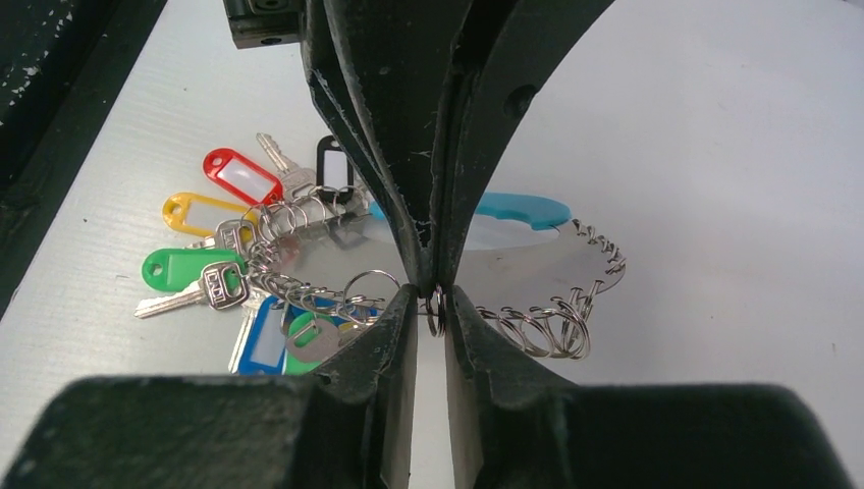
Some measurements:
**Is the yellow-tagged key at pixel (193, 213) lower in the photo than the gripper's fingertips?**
no

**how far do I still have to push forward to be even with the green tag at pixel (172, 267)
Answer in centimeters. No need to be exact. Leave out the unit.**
5

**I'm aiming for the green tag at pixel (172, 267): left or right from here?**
left

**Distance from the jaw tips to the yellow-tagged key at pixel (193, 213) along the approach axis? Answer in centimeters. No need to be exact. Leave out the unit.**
8

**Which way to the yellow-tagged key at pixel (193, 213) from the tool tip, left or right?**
left

